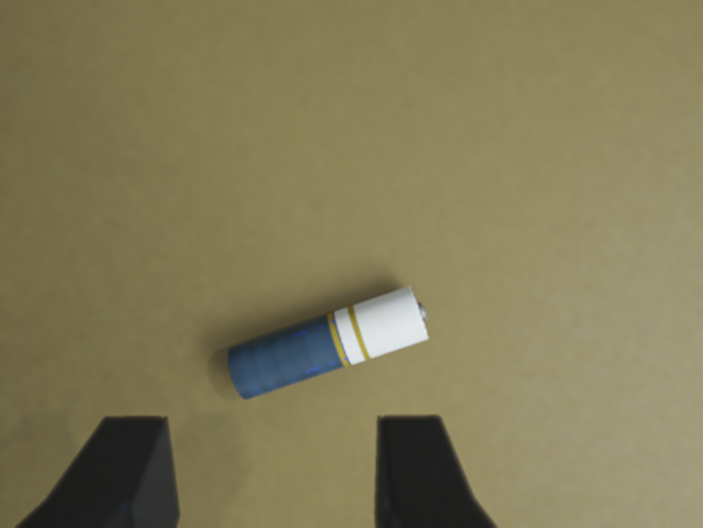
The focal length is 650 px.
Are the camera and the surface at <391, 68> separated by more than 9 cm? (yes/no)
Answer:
Yes.
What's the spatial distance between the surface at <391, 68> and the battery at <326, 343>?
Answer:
7.6 cm.
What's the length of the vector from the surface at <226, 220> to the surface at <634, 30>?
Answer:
12.1 cm.
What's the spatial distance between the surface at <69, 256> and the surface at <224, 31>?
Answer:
7.5 cm.
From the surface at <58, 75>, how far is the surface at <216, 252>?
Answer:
6.7 cm.
